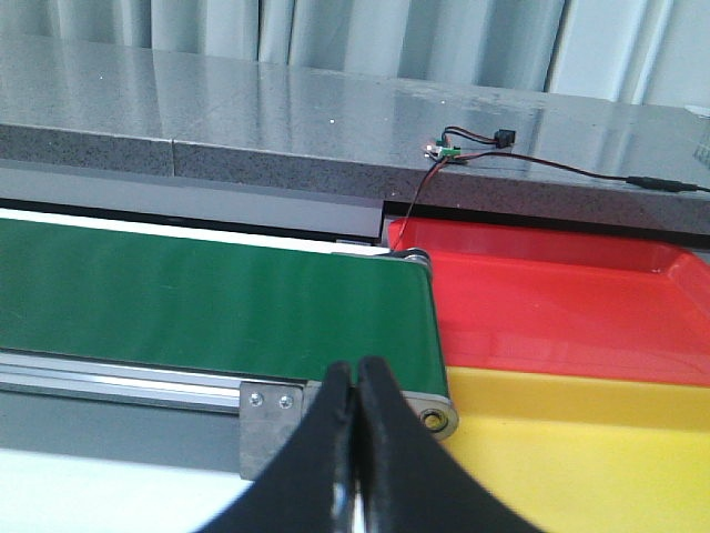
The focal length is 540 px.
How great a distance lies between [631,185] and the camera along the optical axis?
1.856 feet

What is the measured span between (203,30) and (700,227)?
933mm

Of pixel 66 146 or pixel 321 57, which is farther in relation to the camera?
pixel 321 57

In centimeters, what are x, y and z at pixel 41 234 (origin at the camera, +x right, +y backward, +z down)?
(-22.6, -40.3, -1.4)

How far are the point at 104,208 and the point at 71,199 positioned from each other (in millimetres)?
35

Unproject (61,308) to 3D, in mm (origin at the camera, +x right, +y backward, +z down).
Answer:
(-171, -324, 32)

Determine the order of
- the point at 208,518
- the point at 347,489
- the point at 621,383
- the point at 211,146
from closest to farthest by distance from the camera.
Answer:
1. the point at 347,489
2. the point at 208,518
3. the point at 621,383
4. the point at 211,146

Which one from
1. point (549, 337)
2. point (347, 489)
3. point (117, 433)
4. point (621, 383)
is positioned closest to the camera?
point (347, 489)

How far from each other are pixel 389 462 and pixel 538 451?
1.021 feet

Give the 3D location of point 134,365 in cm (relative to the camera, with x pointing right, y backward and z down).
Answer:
(-11.3, -28.6, 5.8)

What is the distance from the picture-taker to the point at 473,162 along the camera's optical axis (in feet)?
1.929

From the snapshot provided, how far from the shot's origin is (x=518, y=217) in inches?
23.02

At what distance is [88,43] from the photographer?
1.048 meters

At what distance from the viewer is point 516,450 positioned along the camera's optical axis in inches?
13.71

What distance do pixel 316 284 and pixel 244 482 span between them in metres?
0.131

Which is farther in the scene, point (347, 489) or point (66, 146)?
point (66, 146)

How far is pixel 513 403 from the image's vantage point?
37.2 cm

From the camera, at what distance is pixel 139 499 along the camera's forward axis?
29.5cm

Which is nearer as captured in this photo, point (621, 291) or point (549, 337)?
point (549, 337)

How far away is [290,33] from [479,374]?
2.937 feet

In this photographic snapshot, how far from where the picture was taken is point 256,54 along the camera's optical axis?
1.096 meters

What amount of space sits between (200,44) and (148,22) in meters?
0.107

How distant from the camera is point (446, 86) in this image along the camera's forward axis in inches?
41.18
